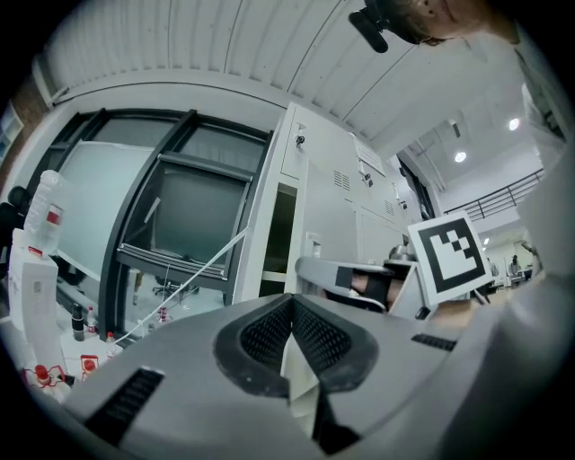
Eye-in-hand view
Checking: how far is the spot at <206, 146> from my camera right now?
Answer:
Roughly 111cm.
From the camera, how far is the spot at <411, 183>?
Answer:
326cm, roughly.
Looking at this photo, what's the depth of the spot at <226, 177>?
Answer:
I'd estimate 105cm.
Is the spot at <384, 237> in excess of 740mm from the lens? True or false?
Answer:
false
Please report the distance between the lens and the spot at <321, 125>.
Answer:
Estimated at 49cm.
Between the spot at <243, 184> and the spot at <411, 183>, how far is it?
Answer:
About 480cm apart.
